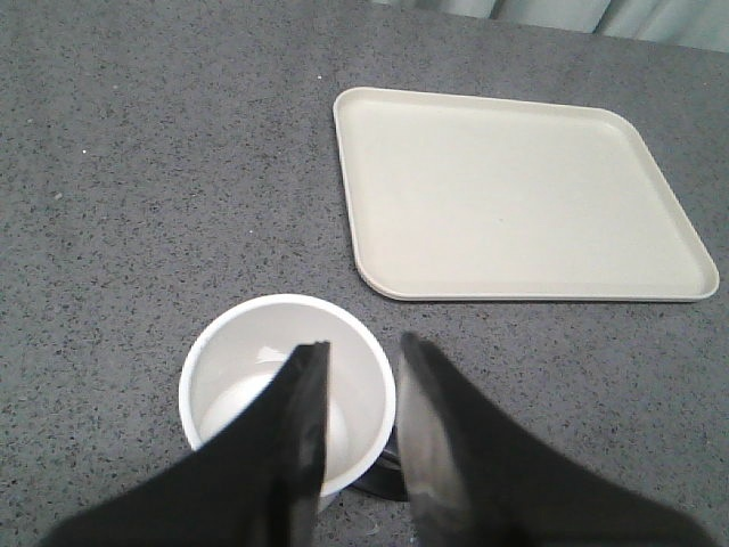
Query: In this picture, how far from the camera is pixel (183, 320) in cm?
Result: 34.6
Query: Does the white mug at (234, 353) sit beyond the 20 cm mark from the camera? Write 1 for yes and 0 for no.
Result: 1
Query: What distance separates the white mug at (234, 353) from pixel (686, 91) in cm?
Result: 60.5
